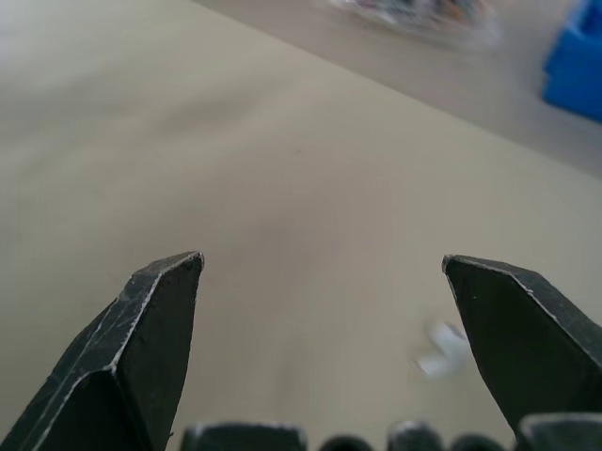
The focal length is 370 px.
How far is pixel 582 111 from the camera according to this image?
30.4 cm

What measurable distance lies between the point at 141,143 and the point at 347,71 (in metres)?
0.184

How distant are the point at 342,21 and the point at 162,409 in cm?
40.2

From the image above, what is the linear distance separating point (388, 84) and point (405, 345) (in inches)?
9.10

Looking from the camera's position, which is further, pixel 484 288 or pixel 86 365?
pixel 484 288

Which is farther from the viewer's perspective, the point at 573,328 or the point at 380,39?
the point at 380,39

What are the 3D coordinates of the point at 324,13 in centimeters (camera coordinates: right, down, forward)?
(2.2, -22.5, 38.6)

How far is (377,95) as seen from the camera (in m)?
0.302

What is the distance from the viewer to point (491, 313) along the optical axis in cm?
8.1

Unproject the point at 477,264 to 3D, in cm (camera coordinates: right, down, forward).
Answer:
(4.1, 0.9, 8.7)

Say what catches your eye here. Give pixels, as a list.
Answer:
- earbud (444, 348)

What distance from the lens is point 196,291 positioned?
0.317ft

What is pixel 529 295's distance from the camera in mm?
69

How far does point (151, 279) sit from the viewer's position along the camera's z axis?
0.239ft

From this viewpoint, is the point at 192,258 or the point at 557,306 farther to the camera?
the point at 192,258

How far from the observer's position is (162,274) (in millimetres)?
75

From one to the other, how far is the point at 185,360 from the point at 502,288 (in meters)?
0.071

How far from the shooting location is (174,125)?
0.262 metres
